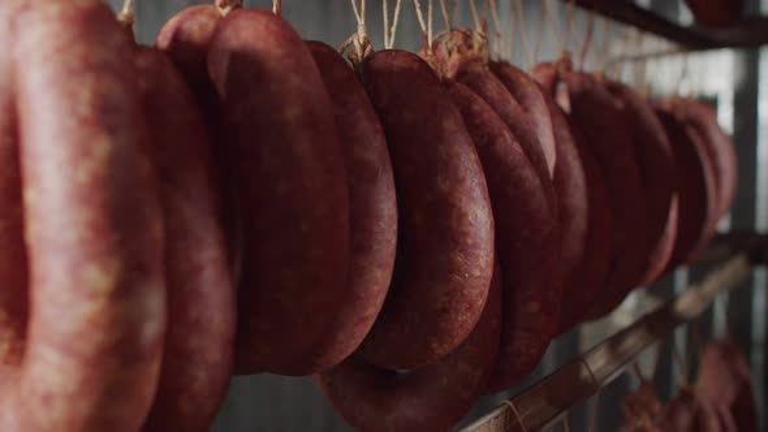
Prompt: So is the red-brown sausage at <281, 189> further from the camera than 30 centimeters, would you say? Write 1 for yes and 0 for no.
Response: 1

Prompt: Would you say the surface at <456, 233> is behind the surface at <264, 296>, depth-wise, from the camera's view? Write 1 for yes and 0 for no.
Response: 1

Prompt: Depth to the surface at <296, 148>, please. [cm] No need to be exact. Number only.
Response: 55

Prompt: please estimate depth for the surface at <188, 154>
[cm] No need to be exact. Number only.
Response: 52

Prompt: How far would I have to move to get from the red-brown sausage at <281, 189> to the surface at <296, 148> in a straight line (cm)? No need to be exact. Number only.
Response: 2

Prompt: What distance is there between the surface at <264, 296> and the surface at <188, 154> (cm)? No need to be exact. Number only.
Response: 8

